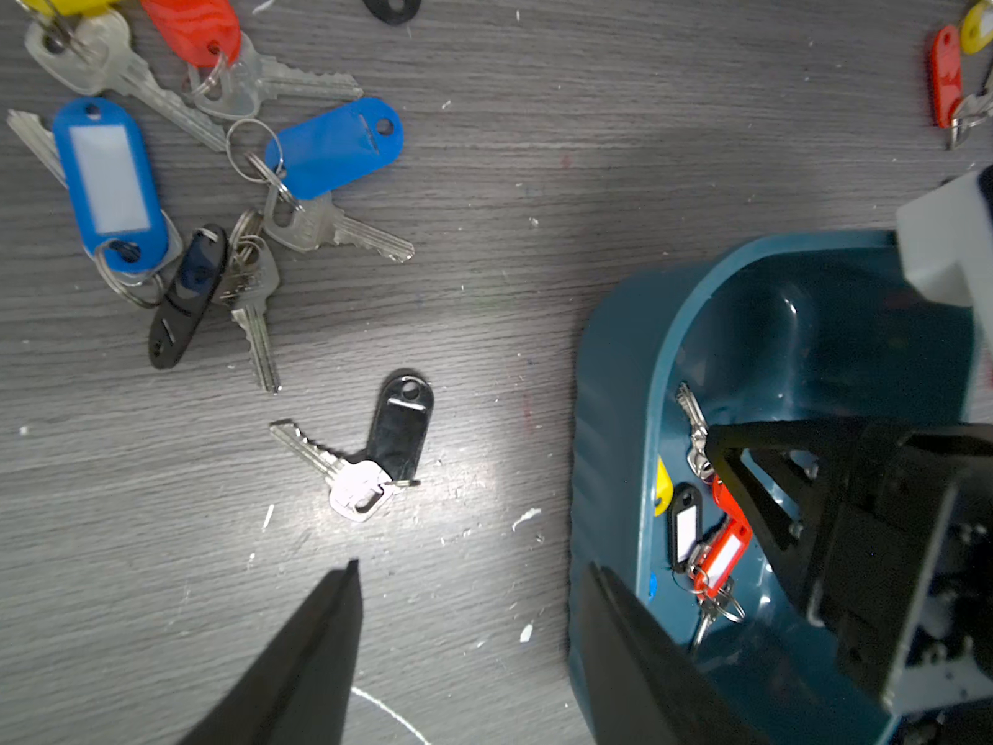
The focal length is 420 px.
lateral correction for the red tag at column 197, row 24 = left
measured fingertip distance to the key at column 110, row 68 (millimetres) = 171
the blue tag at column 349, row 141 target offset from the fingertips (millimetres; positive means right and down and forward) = [-38, -86, 100]
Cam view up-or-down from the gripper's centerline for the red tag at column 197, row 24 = up
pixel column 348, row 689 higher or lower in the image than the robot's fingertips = lower
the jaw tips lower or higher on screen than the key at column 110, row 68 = lower
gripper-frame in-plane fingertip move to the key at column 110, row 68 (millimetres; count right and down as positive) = [-105, -105]
